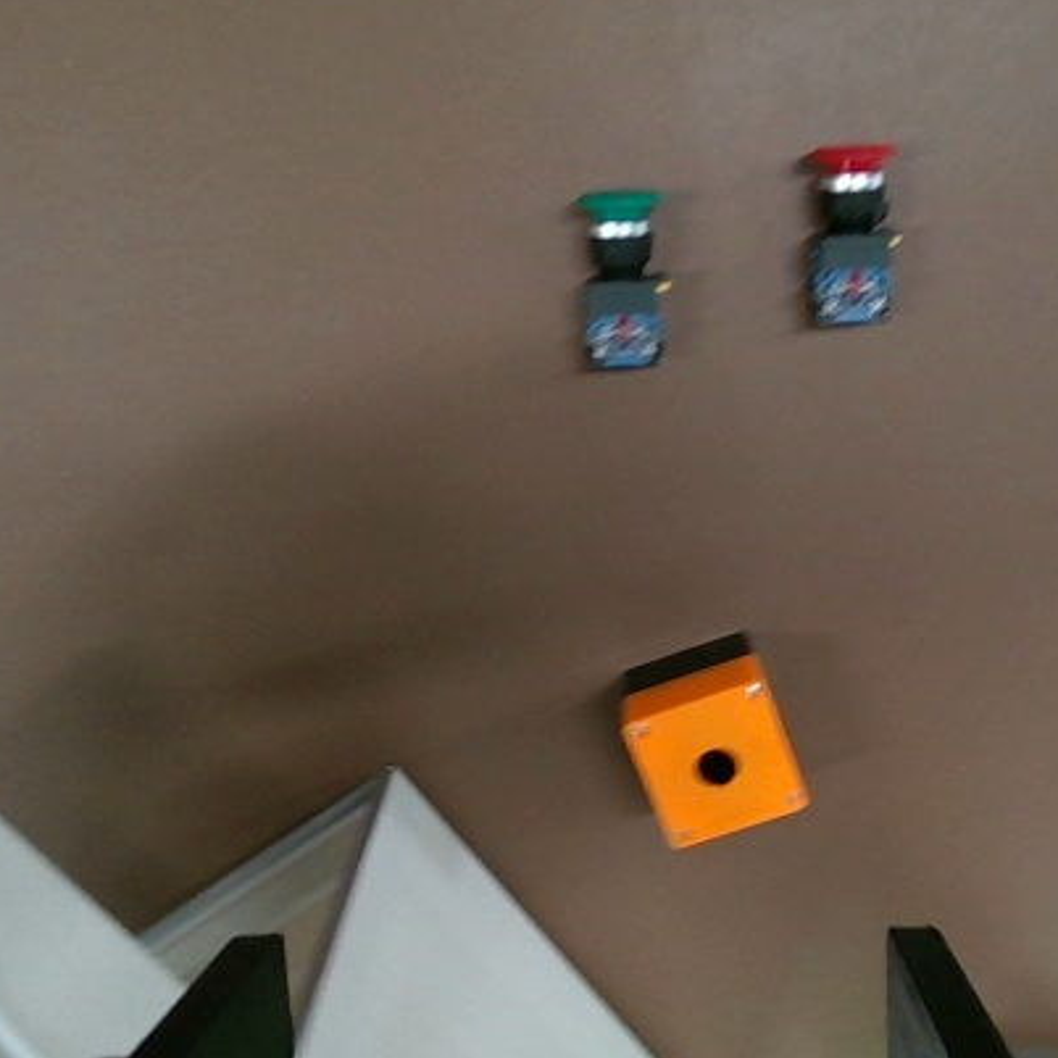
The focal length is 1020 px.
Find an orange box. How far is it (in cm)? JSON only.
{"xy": [706, 738], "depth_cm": 50.2}
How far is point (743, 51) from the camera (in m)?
0.453
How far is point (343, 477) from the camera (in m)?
0.514
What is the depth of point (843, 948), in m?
0.626
